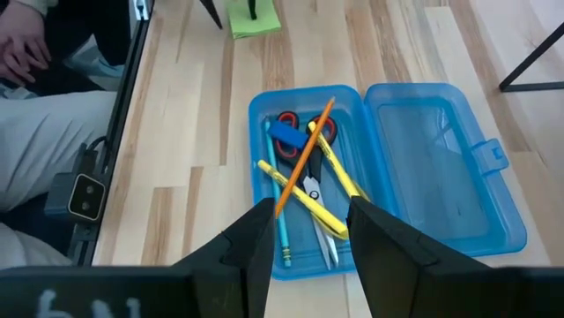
<question>To hide the lid at (439, 163), which half of the photo should you cover, the right or left?</question>
<answer>right</answer>
<question>To bring the blue eraser at (283, 132) horizontally closer to the lid at (439, 163), is moving it rightward in the image the wrong way?</question>
<answer>no</answer>
<question>If the picture were mirrored top-to-bottom, would the orange pencil at (312, 140) then sit nearer the bottom edge than the teal pencil at (283, 230)?</question>
<answer>yes</answer>
